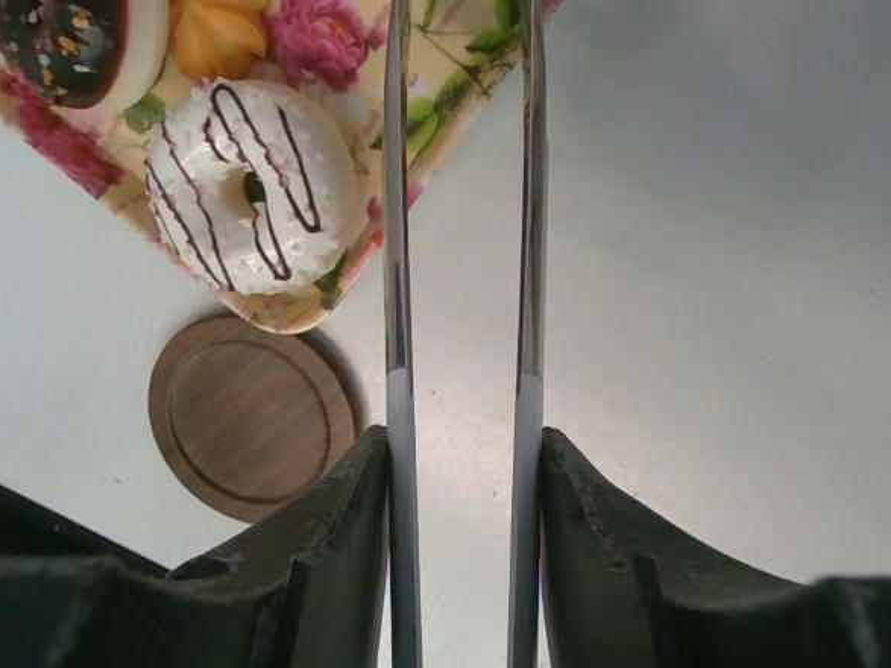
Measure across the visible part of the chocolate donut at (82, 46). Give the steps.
True size ≈ 5.1 cm
Opposite edges: (3, 55), (163, 55)
Size in pixels = 163 - 3 = 160 px
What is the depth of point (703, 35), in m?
0.197
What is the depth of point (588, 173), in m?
0.215
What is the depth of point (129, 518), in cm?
29.0
